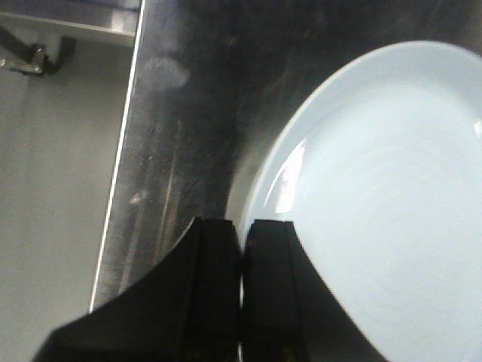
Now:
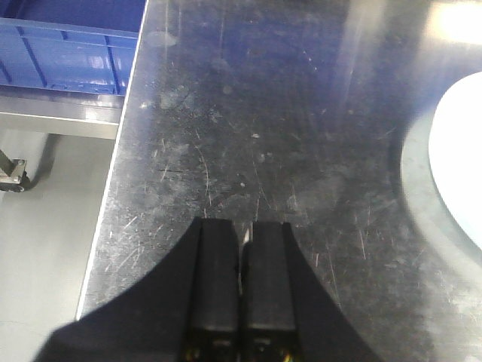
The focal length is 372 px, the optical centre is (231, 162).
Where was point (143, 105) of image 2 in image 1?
[143, 197]
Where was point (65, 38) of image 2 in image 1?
out of view
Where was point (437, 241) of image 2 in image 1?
out of view
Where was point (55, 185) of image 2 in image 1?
[79, 72]
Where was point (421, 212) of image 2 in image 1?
out of view
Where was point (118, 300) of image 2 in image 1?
on the gripper
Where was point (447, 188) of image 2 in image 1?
out of view
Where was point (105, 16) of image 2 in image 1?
out of view
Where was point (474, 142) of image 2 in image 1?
out of view
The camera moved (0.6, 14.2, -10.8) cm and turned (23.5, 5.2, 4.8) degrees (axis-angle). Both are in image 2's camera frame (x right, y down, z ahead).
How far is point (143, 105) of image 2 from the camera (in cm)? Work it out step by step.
Match in image 1: (143, 197)
Lens distortion: small
Without the rotation = (143, 197) rotated by (-23.5, -5.2, -4.8) degrees = (101, 382)
Shift in y = 382 - 105 = 277 px
Pixels from centre = 382 - 162 = 220 px
Depth = (focal length * move down - pixels from centre * move ahead) / shift = (372 * 14.2 - 220 * (-10.8)) / 277 = (5282.4 - (-2376)) / 277 = 7658.4 / 277 = 27.6 cm
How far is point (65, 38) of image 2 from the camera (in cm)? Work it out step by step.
Match in image 1: out of view, so can't triangulate
Estimated depth ≈ 60.3 cm
